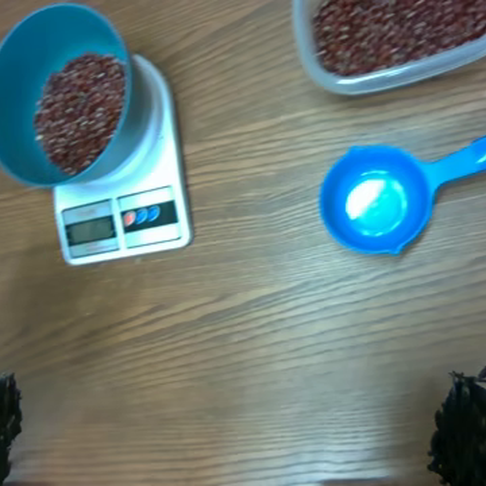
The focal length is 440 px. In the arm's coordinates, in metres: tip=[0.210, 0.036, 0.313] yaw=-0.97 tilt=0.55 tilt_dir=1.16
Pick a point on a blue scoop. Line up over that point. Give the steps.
Blue scoop: pixel (380, 186)
Where the gripper would land: (343, 291)
Gap right in the image ≈ 0.032 m
Gap up in the image ≈ 0.092 m
Image right, in the arm's axes = (cos(yaw), sin(yaw)) = (cos(-0.97), sin(-0.97)) = (0.565, -0.825)
Image up, in the arm's axes = (-sin(yaw), cos(yaw)) = (0.825, 0.565)
Move = gap right × image right + gap up × image up = 0.032 × (0.565, -0.825) + 0.092 × (0.825, 0.565) = (0.094, 0.026) m
New position = tip + move = (0.210, 0.036) + (0.094, 0.026) = (0.304, 0.062) m
Length of the move = √(0.094² + 0.026²) = 0.098 m
Lined up before moving (within 0.02 m)? 0.098 ≥ 0.02, so no
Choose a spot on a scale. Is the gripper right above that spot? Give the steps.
Scale: pixel (122, 211)
Where the gripper would land: (343, 291)
Gap right in the image ≈ -0.226 m
Gap up in the image ≈ 0.077 m
Image right, in the arm's axes = (cos(yaw), sin(yaw)) = (cos(-0.97), sin(-0.97)) = (0.565, -0.825)
Image up, in the arm's axes = (-sin(yaw), cos(yaw)) = (0.825, 0.565)
Move = gap right × image right + gap up × image up = -0.226 × (0.565, -0.825) + 0.077 × (0.825, 0.565) = (-0.064, 0.230) m
New position = tip + move = (0.210, 0.036) + (-0.064, 0.230) = (0.146, 0.266) m
Length of the move = √((-0.064)² + 0.230²) = 0.239 m
Lined up (within 0.02 m)? 0.239 ≥ 0.02, so no
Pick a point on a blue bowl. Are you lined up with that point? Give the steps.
Blue bowl: pixel (65, 31)
Where the gripper would land: (343, 291)
Gap right in the image ≈ -0.258 m
Gap up in the image ≈ 0.247 m
Image right, in the arm's axes = (cos(yaw), sin(yaw)) = (cos(-0.97), sin(-0.97)) = (0.565, -0.825)
Image up, in the arm's axes = (-sin(yaw), cos(yaw)) = (0.825, 0.565)
Move = gap right × image right + gap up × image up = -0.258 × (0.565, -0.825) + 0.247 × (0.825, 0.565) = (0.058, 0.352) m
New position = tip + move = (0.210, 0.036) + (0.058, 0.352) = (0.268, 0.388) m
Length of the move = √(0.058² + 0.352²) = 0.357 m
Lined up (within 0.02 m)? 0.357 ≥ 0.02, so no
